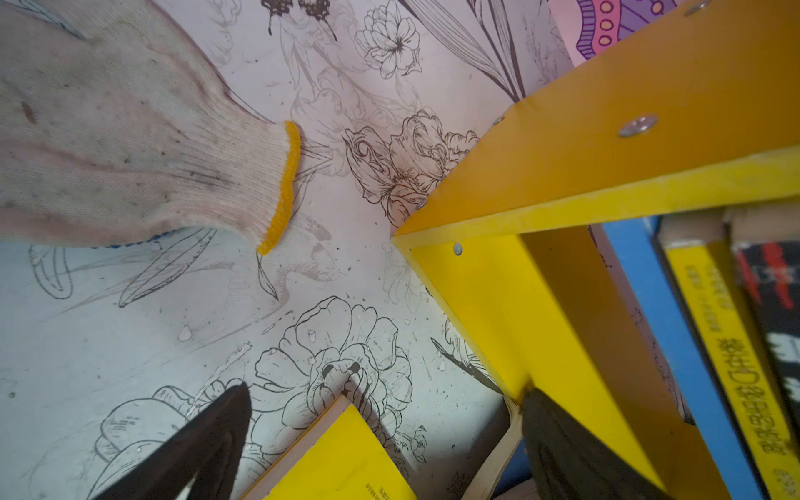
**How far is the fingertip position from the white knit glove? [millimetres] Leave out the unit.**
157

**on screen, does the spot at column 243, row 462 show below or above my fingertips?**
Below

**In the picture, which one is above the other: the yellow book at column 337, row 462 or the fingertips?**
The fingertips

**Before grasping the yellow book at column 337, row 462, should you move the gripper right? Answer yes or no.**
No

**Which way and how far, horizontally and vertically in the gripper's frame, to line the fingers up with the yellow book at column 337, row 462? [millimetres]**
28 left / 89 down

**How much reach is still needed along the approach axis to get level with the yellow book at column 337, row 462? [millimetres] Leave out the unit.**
28

